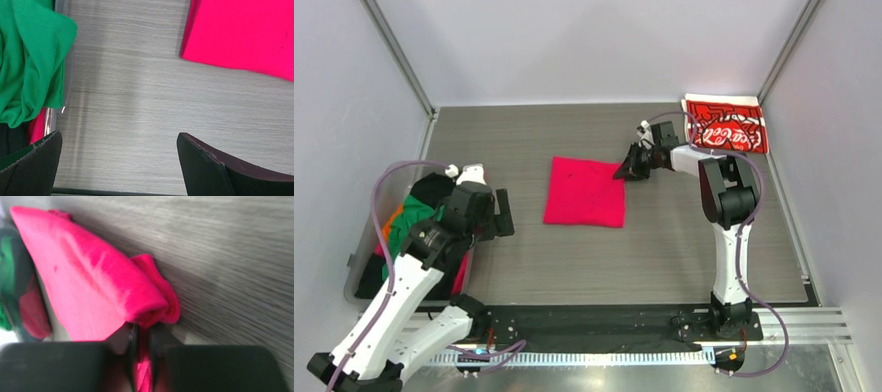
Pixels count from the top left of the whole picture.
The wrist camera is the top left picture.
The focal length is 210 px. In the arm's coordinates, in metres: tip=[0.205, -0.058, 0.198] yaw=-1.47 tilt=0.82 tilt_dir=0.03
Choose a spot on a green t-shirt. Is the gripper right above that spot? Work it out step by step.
Green t-shirt: pixel (2, 62)
Going straight down, the gripper lands at: (113, 115)
Gap right in the image ≈ -0.128 m
Gap up in the image ≈ 0.068 m
Image right, in the arm's axes = (cos(yaw), sin(yaw)) = (cos(-1.47), sin(-1.47)) = (0.101, -0.995)
Image up, in the arm's axes = (-sin(yaw), cos(yaw)) = (0.995, 0.101)
Move = gap right * image right + gap up * image up = -0.128 * (0.101, -0.995) + 0.068 * (0.995, 0.101) = (0.055, 0.134) m
Goal = tip + move = (0.205, -0.058) + (0.055, 0.134) = (0.260, 0.076) m
Length of the move = sqrt(0.055^2 + 0.134^2) = 0.145 m
Lined up (within 0.02 m)? 0.145 >= 0.02, so no
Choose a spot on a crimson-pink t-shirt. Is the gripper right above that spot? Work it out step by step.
Crimson-pink t-shirt: pixel (249, 24)
Going straight down, the gripper lands at: (113, 115)
Gap right in the image ≈ 0.209 m
Gap up in the image ≈ 0.142 m
Image right, in the arm's axes = (cos(yaw), sin(yaw)) = (cos(-1.47), sin(-1.47)) = (0.101, -0.995)
Image up, in the arm's axes = (-sin(yaw), cos(yaw)) = (0.995, 0.101)
Move = gap right * image right + gap up * image up = 0.209 * (0.101, -0.995) + 0.142 * (0.995, 0.101) = (0.162, -0.194) m
Goal = tip + move = (0.205, -0.058) + (0.162, -0.194) = (0.367, -0.252) m
Length of the move = sqrt(0.162^2 + (-0.194)^2) = 0.253 m
Lined up (within 0.02 m)? 0.253 >= 0.02, so no
